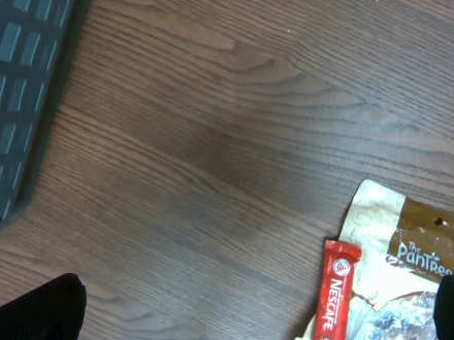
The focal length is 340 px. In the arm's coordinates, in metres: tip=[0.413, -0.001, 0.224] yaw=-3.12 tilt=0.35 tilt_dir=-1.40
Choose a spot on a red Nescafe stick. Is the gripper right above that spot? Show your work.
Red Nescafe stick: pixel (343, 252)
Spot straight below the gripper: (268, 184)
Error right in the picture ≈ 0.070 m
Error up in the picture ≈ -0.060 m
Picture right, in the arm's axes = (cos(yaw), sin(yaw)) = (cos(-3.12), sin(-3.12)) = (-1.000, -0.022)
Picture up, in the arm's axes = (-sin(yaw), cos(yaw)) = (0.022, -1.000)
Move = error right × picture right + error up × picture up = 0.070 × (-1.000, -0.022) + (-0.060) × (0.022, -1.000) = (-0.071, 0.058) m
Goal = tip + move = (0.413, -0.001) + (-0.071, 0.058) = (0.342, 0.057) m
Length of the move = √((-0.071)² + 0.058²) = 0.092 m
Lined up (within 0.02 m)? 0.092 ≥ 0.02, so no
